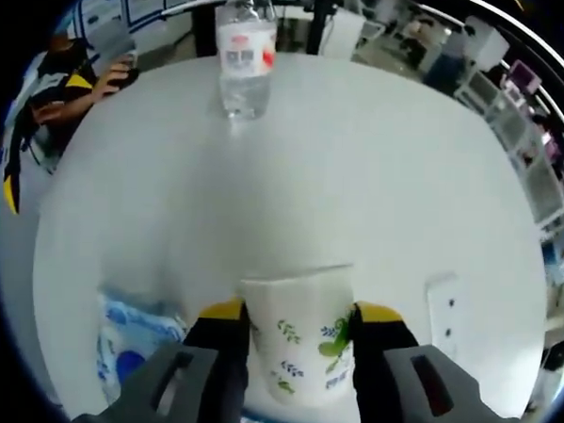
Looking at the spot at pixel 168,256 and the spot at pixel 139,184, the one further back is the spot at pixel 139,184.
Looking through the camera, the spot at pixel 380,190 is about 7.4 inches away.
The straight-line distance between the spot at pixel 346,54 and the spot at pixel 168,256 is 77.9 inches.
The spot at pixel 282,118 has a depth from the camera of 8.8 inches.
